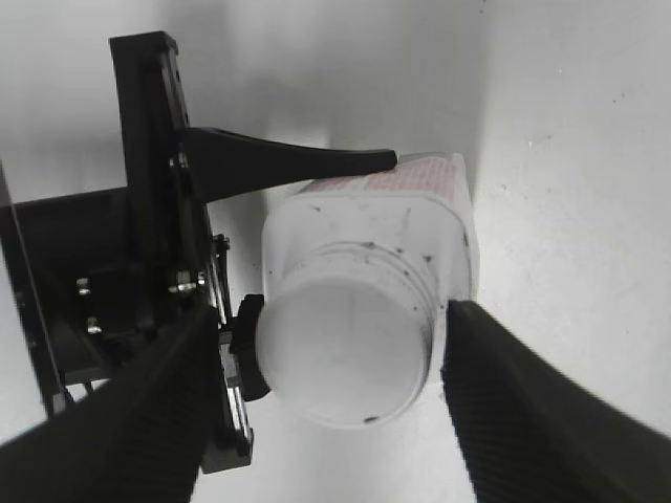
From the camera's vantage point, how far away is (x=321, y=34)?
218 millimetres

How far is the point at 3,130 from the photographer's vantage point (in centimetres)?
27.2

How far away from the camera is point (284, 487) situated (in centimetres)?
30.5

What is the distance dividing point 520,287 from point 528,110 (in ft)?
0.25

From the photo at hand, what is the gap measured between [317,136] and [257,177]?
0.205ft

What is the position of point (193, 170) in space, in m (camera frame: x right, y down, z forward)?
(-0.048, -0.021, 0.173)

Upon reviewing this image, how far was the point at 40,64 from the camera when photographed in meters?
0.26

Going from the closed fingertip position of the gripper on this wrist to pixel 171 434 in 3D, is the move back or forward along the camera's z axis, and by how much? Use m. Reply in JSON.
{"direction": "back", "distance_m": 0.032}

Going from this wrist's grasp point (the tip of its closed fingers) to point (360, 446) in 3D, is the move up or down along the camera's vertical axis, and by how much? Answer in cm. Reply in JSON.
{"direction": "down", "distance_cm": 9.2}

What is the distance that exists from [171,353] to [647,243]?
7.79 inches

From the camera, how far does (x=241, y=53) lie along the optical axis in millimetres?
230

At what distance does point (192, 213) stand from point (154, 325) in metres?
0.04

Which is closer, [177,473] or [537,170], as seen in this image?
[177,473]

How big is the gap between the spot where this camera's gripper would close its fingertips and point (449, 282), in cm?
3.6

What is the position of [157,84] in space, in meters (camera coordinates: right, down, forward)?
(-0.064, -0.053, 0.185)

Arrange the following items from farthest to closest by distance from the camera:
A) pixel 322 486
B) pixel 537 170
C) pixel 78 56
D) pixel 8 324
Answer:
pixel 322 486 → pixel 78 56 → pixel 537 170 → pixel 8 324

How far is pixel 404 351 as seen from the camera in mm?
113

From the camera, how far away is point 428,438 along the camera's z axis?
0.27 meters

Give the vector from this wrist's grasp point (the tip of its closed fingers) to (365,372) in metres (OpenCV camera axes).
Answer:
(0.007, 0.006, -0.005)

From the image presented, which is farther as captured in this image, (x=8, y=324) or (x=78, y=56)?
(x=78, y=56)

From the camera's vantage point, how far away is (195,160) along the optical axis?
0.17 m

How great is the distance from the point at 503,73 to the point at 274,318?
5.71 inches

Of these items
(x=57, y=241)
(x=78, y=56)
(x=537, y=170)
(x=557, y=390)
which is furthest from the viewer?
(x=78, y=56)

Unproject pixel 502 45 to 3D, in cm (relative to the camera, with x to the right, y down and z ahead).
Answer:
(6.5, -7.3, 20.3)

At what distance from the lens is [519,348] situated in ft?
0.31

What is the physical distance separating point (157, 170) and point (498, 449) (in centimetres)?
13.8

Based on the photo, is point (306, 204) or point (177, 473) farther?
point (306, 204)
